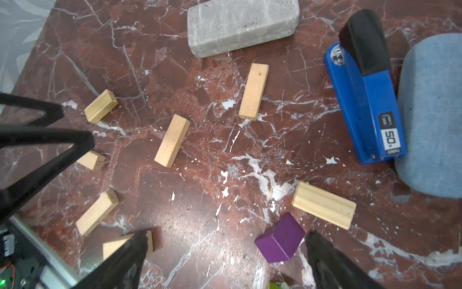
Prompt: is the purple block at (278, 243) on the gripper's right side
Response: yes

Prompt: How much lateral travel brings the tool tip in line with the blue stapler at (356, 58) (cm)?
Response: 13.8 cm right to line up with the blue stapler at (356, 58).

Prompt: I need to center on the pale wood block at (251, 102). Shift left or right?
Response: Right!

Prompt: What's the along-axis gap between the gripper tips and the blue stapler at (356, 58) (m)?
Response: About 0.124 m.

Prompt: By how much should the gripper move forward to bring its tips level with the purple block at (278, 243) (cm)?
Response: 5.2 cm along the approach axis.

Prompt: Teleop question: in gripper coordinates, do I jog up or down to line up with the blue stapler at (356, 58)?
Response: In the end effector's frame, the vertical direction toward the blue stapler at (356, 58) is up.

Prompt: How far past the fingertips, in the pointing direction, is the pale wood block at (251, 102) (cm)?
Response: 16.8 cm or so.

